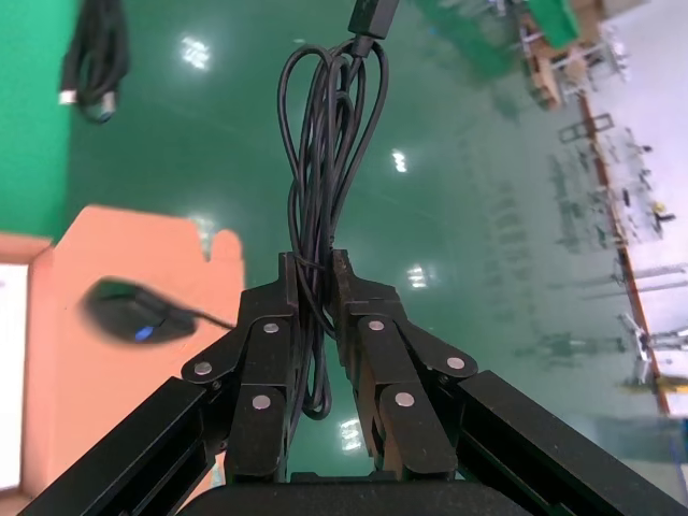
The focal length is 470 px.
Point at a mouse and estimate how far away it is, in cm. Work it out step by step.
Pixel: (131, 312)
Edges: (88, 291), (181, 338)
Size in the image = √((181 − 88)² + (338 − 291)²) = 104 px
Real size ≈ 11.2 cm
Depth = focal length × real size / size in the image = 470 × 11.2 / 104 = 50.6 cm
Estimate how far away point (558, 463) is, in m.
0.075
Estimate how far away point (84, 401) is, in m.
0.438
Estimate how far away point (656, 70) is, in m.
3.057
